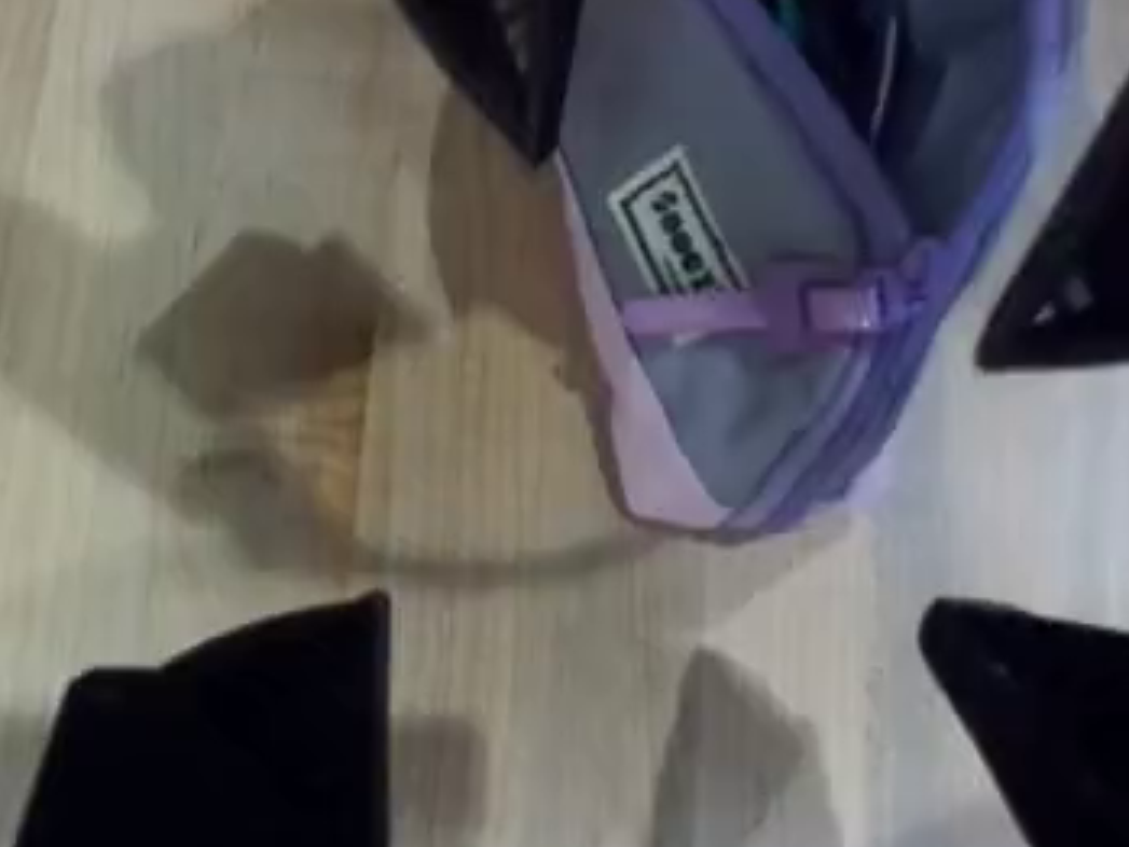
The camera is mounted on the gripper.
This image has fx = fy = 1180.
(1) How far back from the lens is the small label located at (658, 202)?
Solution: Estimated at 10.4in.
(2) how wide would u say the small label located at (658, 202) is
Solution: Somewhere near 0.8in.
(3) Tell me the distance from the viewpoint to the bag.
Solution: About 9.4in.
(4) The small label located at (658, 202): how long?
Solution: Roughly 1.2in at its longest.
